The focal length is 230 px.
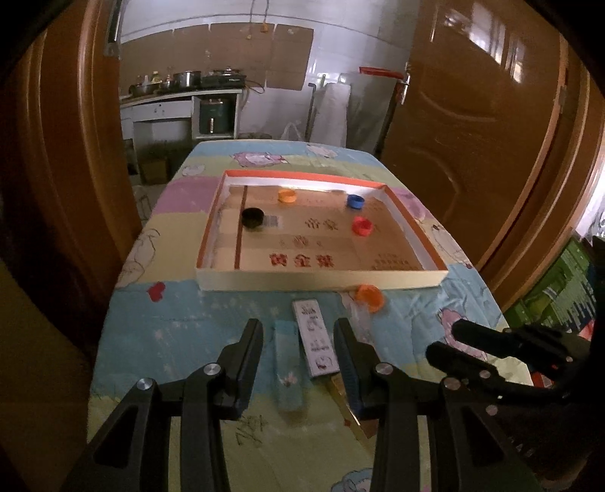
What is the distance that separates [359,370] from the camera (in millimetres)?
79

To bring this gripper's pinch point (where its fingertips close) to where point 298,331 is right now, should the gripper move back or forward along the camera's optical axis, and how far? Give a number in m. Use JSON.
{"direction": "forward", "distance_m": 0.074}

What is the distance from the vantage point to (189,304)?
209mm

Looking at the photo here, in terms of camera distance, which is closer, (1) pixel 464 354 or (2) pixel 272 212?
(1) pixel 464 354

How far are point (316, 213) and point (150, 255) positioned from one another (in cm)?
24.0

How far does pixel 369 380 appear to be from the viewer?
0.074 metres

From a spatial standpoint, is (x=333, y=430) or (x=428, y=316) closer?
(x=333, y=430)

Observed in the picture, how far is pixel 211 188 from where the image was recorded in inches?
14.41

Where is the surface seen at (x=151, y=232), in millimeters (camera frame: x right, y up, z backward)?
(-201, 43, -266)

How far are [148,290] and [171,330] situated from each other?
58 millimetres

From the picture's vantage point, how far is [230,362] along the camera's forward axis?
83 millimetres

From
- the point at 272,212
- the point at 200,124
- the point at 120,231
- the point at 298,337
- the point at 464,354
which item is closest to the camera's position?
the point at 464,354

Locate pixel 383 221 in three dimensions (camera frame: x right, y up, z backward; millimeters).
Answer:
(138, 71, -364)

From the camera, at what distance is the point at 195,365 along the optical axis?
0.169m

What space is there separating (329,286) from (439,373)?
0.511 ft

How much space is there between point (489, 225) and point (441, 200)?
0.243 metres

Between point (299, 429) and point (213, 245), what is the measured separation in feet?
0.720

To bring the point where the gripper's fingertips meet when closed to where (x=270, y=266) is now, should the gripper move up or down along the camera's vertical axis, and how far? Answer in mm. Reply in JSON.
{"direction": "up", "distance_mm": 33}

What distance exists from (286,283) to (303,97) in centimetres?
211.3

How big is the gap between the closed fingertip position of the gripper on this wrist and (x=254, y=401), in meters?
0.087

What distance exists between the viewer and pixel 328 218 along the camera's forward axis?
0.337 m

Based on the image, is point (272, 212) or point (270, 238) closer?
point (270, 238)

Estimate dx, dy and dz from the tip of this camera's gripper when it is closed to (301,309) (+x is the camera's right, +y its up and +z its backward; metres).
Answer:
(0.001, -0.008, -0.087)

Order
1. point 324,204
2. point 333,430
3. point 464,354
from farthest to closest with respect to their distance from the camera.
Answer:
1. point 324,204
2. point 333,430
3. point 464,354

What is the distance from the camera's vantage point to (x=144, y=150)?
1430 millimetres

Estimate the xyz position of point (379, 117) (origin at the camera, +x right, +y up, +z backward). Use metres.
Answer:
(0.496, 0.926, -1.189)

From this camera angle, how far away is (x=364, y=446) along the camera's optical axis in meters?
0.141
